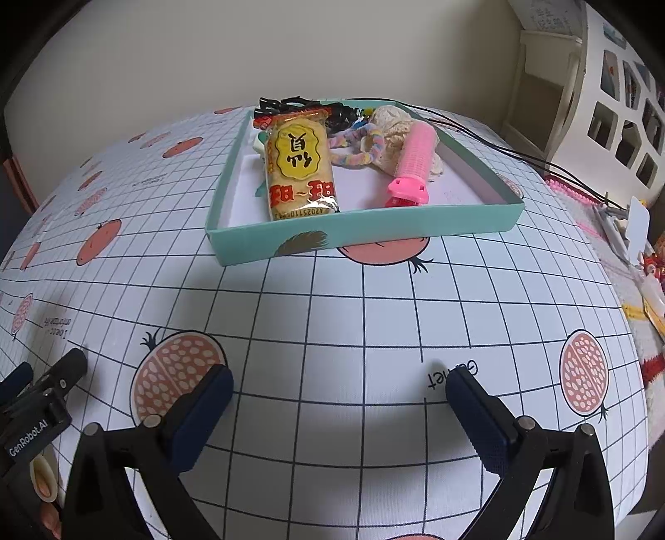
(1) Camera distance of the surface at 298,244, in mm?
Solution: About 151 millimeters
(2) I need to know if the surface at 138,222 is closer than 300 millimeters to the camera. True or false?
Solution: True
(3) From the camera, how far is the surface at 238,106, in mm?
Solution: About 427 millimeters
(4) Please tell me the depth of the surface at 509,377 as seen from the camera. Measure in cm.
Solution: About 11.2 centimeters
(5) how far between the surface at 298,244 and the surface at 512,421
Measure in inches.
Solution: About 5.5 inches
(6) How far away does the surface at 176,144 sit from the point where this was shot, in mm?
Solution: About 319 millimeters
